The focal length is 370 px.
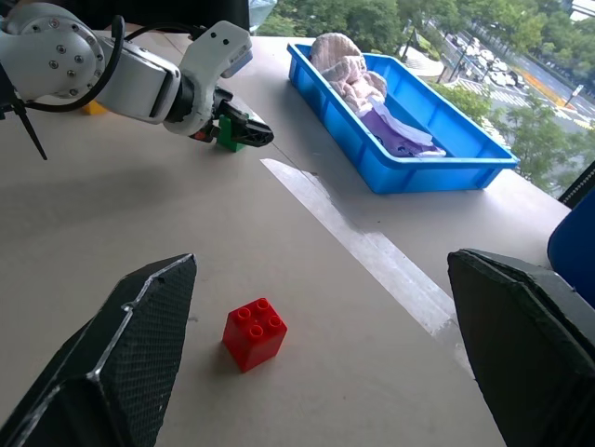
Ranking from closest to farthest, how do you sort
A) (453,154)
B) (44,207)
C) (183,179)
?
(44,207), (183,179), (453,154)

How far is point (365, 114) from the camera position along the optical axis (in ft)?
1.69

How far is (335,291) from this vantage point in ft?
1.04

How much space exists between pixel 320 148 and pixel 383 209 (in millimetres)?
126

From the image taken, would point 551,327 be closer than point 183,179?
Yes

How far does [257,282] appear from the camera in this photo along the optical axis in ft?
1.00

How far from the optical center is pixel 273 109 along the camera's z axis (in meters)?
0.54

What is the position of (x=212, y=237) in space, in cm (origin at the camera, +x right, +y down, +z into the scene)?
(-7.3, 1.1, 32.9)

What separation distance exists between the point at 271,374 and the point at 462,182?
384 millimetres

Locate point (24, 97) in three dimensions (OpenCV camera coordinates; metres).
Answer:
(-0.193, -0.093, 0.259)

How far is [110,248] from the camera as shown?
0.968 ft

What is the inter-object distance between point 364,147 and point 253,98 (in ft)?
0.67

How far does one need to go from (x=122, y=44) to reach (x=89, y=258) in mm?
164

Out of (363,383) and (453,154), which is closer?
(363,383)

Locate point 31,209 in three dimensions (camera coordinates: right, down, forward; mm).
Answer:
(-219, -14, 302)

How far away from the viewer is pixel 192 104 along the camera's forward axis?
1.123 ft

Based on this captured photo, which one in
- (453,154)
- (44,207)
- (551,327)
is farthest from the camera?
(453,154)

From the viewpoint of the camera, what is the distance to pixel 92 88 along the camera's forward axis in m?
0.27

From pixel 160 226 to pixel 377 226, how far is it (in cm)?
22.5

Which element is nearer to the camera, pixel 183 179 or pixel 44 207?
pixel 44 207

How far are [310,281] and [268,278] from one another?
0.04 meters

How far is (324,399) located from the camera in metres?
0.25

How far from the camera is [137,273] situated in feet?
0.26
